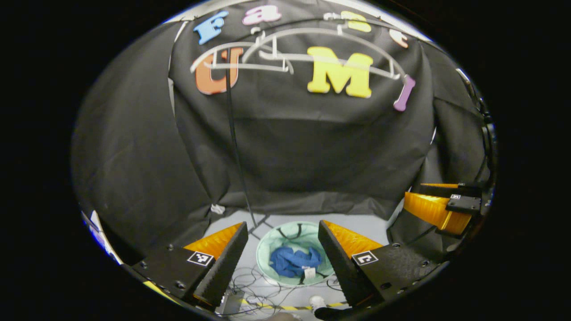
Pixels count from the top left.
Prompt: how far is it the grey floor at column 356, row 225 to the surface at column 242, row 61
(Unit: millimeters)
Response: 1200 mm

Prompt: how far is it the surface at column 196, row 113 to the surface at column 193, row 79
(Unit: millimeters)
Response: 224 mm

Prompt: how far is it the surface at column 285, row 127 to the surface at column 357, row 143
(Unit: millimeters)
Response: 365 mm

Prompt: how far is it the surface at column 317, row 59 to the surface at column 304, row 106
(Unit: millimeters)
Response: 264 mm

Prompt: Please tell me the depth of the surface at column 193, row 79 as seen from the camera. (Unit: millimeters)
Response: 511 mm

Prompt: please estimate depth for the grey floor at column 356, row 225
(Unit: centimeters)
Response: 72.4 cm

